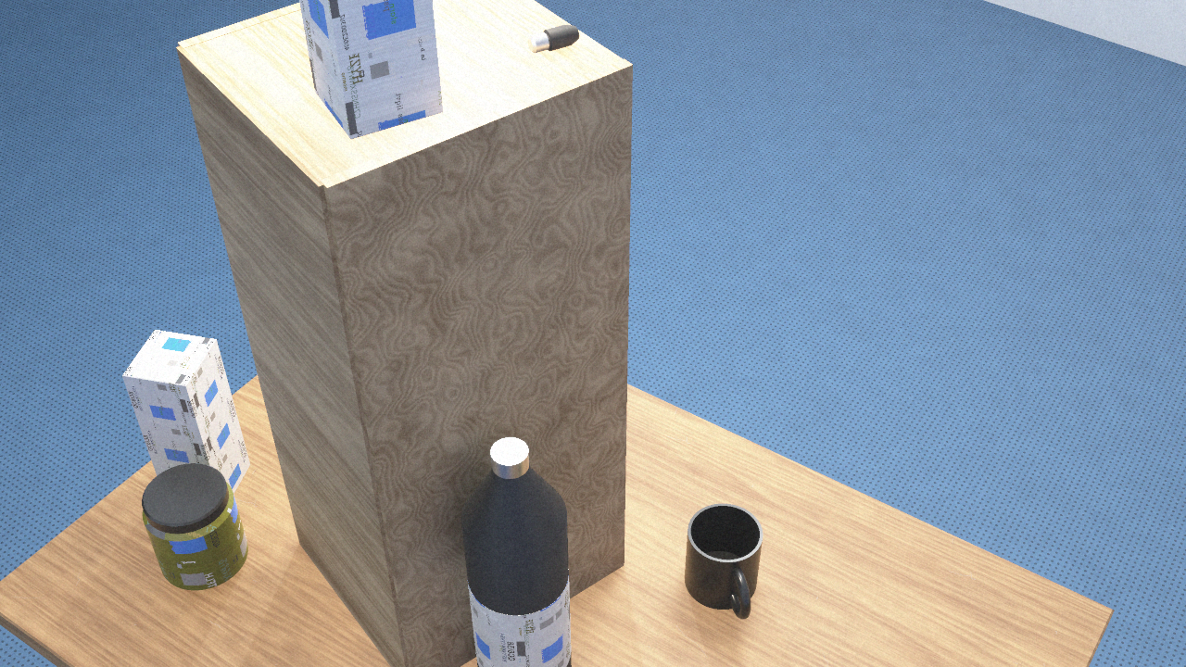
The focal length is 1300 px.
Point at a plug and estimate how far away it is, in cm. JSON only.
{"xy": [553, 38], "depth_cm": 94.0}
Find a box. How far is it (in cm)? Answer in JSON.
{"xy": [186, 405], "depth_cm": 127.4}
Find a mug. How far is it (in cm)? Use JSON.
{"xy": [723, 542], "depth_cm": 132.4}
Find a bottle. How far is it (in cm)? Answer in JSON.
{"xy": [517, 564], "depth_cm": 104.9}
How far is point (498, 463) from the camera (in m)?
1.013
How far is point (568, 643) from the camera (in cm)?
117.7
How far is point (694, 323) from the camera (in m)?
2.539
